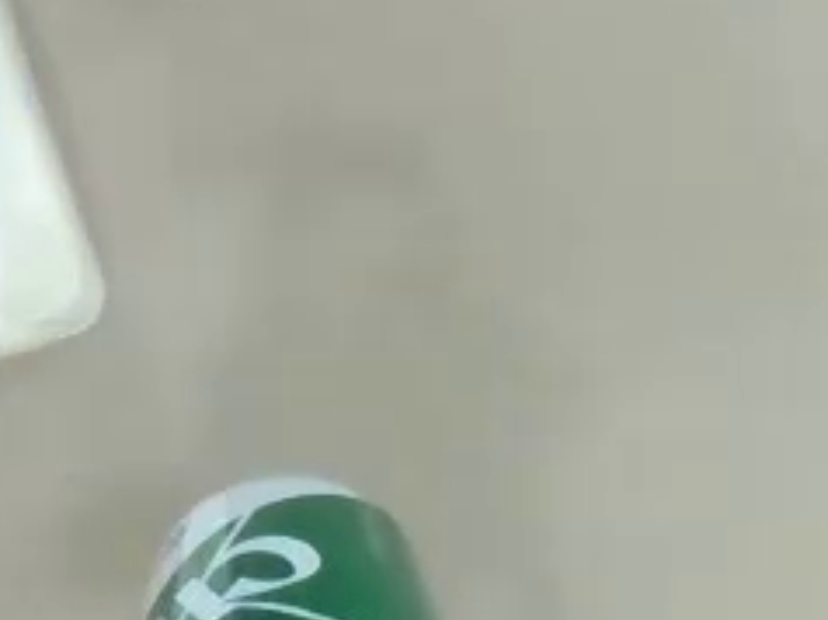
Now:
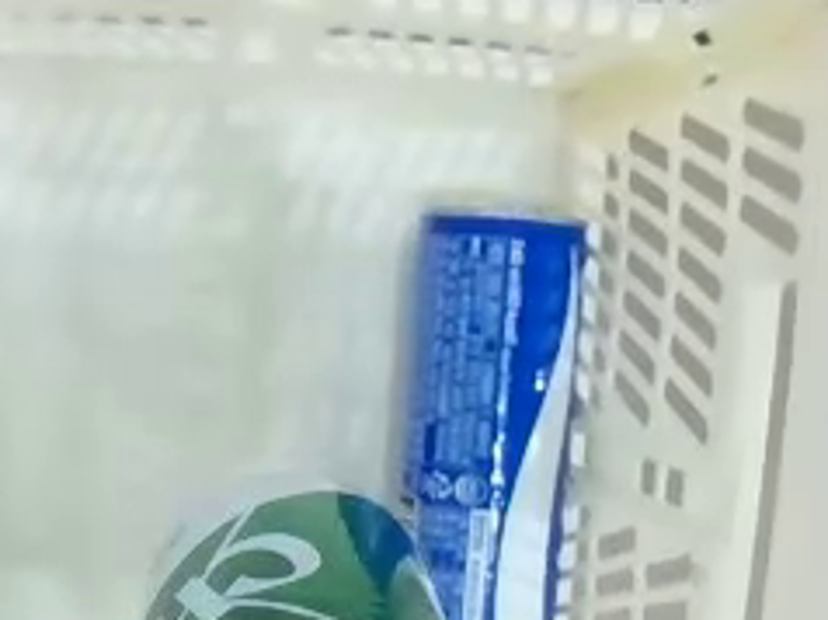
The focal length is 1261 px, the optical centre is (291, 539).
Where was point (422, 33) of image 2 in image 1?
out of view
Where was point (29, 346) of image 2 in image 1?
out of view
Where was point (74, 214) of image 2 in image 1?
out of view
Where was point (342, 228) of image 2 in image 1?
out of view
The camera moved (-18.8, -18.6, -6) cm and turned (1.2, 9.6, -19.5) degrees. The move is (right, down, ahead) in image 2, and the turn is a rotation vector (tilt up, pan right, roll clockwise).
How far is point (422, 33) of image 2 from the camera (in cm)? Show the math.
Same point in image 1: out of view, so can't triangulate
Depth by eye ≈ 32.6 cm
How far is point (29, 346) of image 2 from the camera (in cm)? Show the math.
Same point in image 1: out of view, so can't triangulate
Depth by eye ≈ 39.9 cm
